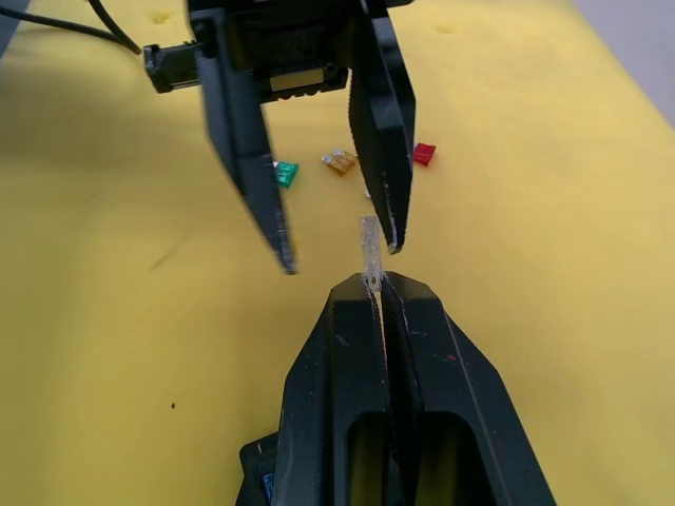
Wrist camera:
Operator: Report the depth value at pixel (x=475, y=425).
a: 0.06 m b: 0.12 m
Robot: a
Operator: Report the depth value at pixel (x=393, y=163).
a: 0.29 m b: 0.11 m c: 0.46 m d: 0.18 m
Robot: b
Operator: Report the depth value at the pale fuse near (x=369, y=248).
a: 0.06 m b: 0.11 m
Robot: b
